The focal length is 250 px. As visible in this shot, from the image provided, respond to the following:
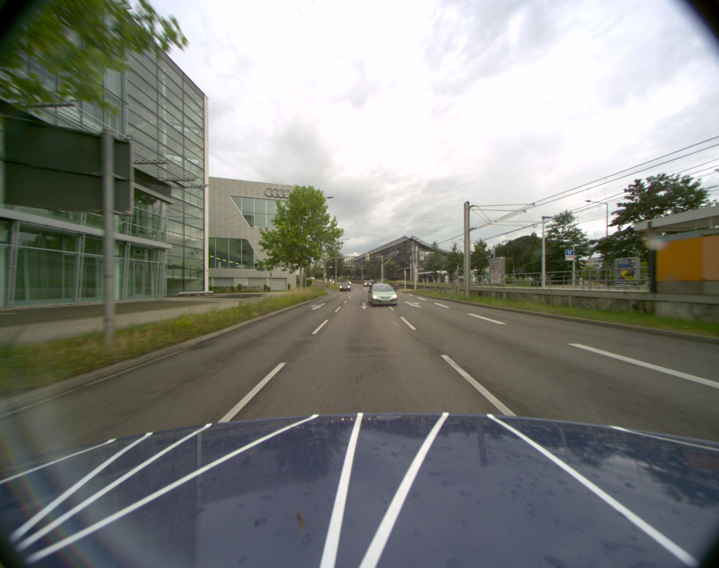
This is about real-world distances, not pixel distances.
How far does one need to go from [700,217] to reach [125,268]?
27.2 meters

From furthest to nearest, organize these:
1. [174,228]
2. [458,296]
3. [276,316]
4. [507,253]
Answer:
[507,253], [174,228], [458,296], [276,316]

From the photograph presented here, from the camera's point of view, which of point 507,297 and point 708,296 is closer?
point 708,296

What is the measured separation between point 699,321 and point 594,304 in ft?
10.7

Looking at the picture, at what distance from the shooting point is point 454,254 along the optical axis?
68.2 metres

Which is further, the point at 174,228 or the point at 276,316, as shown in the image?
the point at 174,228

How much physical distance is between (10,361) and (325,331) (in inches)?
263

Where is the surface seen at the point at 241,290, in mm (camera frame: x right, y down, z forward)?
(-17205, 552, 36386)

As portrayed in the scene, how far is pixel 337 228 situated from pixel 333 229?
3.79 ft

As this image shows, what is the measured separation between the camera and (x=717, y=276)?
7.40 m

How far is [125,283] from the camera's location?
16380mm

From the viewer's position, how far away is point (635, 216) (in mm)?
28799

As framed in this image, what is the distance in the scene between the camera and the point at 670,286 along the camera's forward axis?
8.44 meters

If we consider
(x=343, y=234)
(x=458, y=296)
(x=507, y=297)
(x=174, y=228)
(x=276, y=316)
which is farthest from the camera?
(x=174, y=228)

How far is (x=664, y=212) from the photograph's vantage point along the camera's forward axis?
27.5 meters

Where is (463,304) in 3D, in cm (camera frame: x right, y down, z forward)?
(698, 119, 1711)

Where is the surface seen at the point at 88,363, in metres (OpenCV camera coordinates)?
(-5.29, 1.48, 4.90)

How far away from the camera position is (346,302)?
21.3 metres

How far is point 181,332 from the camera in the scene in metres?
7.44

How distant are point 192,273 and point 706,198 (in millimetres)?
52452

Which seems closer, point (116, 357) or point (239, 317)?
point (116, 357)

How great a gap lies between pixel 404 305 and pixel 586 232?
36.3m

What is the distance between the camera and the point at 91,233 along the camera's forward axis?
46.3 ft
